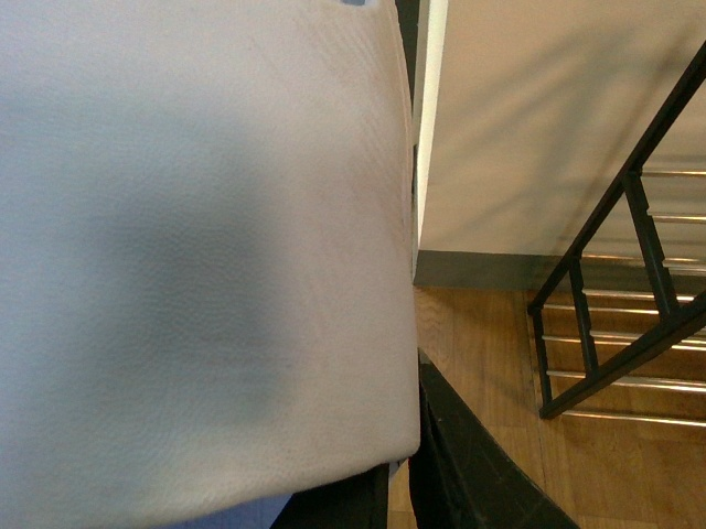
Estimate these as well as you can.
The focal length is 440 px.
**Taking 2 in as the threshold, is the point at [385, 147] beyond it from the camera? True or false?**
True.

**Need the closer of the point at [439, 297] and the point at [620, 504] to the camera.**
The point at [620, 504].

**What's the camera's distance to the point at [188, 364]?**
Approximately 2.4 in.

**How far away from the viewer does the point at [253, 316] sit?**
Approximately 2.4 in.

